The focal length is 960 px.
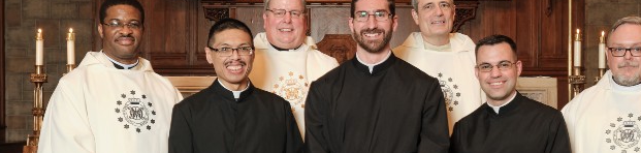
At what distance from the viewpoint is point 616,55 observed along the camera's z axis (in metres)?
3.90

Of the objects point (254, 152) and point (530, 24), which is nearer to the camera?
point (254, 152)

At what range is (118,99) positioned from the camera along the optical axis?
13.5ft

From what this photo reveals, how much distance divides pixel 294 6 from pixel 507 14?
19.8ft

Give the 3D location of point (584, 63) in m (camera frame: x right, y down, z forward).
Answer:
(2.74, -0.13, 9.80)

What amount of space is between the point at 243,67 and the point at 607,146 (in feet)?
5.19

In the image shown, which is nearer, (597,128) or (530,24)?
(597,128)

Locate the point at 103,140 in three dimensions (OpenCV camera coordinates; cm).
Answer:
(-90, 26, 407)

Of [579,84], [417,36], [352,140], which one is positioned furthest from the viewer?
[579,84]

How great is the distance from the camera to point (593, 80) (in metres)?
9.85

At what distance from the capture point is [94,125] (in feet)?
13.4

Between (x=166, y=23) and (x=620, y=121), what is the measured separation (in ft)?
22.7

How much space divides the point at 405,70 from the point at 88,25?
7123mm

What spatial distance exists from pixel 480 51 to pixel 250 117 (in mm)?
972

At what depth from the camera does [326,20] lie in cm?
997

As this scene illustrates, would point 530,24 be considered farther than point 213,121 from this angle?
Yes

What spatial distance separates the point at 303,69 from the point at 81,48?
244 inches

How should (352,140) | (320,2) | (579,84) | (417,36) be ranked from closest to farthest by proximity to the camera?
(352,140) → (417,36) → (579,84) → (320,2)

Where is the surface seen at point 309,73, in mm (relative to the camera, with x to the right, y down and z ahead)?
(-54, -12, 4597)

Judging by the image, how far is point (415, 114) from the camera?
12.2ft

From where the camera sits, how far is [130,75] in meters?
4.18

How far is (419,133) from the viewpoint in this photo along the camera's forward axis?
147 inches

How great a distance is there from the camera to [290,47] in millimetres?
4472
